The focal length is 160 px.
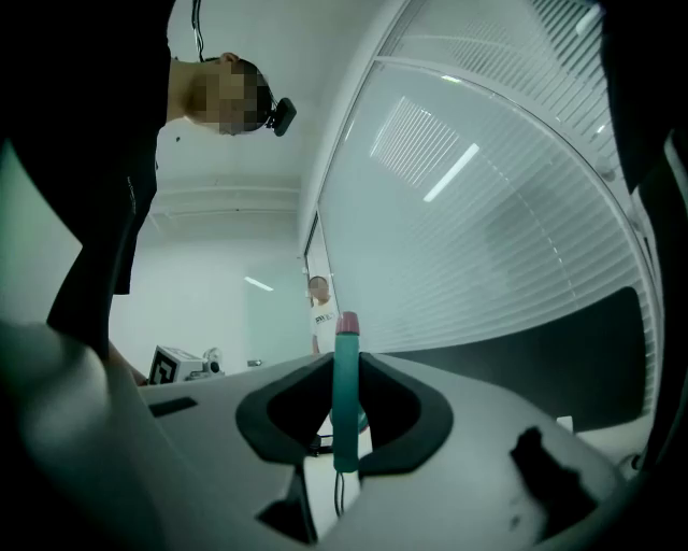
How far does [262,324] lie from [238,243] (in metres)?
1.240

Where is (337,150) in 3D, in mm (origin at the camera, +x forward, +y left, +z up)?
(1096, 73, 979)

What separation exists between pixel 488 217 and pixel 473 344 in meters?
0.301

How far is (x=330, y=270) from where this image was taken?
1.273 meters

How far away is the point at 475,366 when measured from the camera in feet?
0.940

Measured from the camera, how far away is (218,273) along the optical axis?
6.071 ft

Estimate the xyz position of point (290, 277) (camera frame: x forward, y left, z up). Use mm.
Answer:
(2160, 763, -41)

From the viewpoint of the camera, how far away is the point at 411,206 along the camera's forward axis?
0.525 m

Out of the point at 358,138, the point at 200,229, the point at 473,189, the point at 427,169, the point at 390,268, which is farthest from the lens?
the point at 200,229

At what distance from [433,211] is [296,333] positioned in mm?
1928

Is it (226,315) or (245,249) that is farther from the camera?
(245,249)

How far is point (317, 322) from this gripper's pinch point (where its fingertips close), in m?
1.602

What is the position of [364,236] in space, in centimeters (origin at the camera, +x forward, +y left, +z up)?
(81.2, -9.6, 19.4)

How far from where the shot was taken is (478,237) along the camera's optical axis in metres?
0.331

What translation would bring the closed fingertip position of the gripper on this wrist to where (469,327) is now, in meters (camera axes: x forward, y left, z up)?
(0.253, -0.334, -0.089)

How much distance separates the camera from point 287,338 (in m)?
1.830

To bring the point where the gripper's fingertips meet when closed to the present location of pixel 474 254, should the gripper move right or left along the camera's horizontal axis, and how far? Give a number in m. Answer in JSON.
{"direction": "right", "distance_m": 0.331}

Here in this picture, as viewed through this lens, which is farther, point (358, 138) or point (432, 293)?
point (358, 138)

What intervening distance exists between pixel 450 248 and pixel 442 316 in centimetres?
20.4

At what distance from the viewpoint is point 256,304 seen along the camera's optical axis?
73.85 inches

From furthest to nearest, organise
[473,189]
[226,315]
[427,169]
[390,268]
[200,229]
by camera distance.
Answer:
1. [200,229]
2. [226,315]
3. [390,268]
4. [427,169]
5. [473,189]

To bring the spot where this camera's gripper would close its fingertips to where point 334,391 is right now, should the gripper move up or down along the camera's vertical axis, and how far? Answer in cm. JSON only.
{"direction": "down", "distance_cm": 2.3}

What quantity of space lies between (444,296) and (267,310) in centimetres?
197.8

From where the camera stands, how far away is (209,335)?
1.529 meters

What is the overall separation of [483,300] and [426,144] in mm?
511

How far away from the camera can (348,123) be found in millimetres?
903
